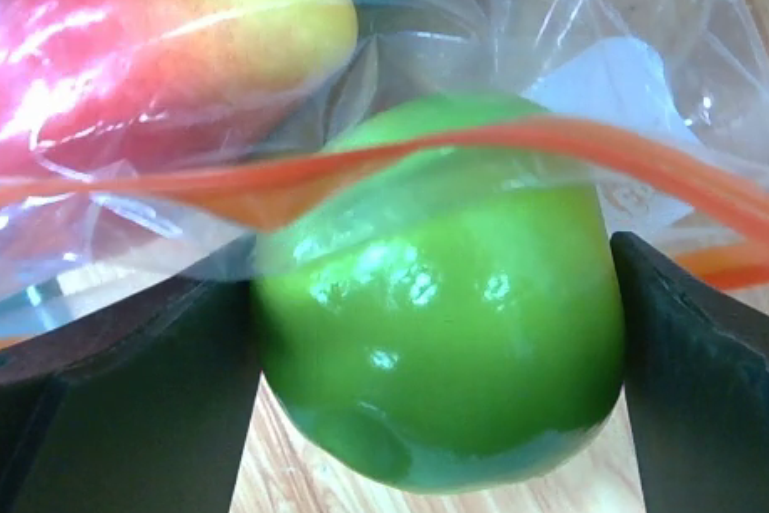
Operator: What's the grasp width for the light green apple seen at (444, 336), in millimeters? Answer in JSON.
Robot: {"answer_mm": 65}
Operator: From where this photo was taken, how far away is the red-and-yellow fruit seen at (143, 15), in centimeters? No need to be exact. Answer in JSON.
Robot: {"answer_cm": 13}
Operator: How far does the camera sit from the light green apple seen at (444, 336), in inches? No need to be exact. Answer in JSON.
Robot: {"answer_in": 4}
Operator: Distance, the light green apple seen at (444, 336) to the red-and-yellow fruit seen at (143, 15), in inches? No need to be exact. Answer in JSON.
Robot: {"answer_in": 3}
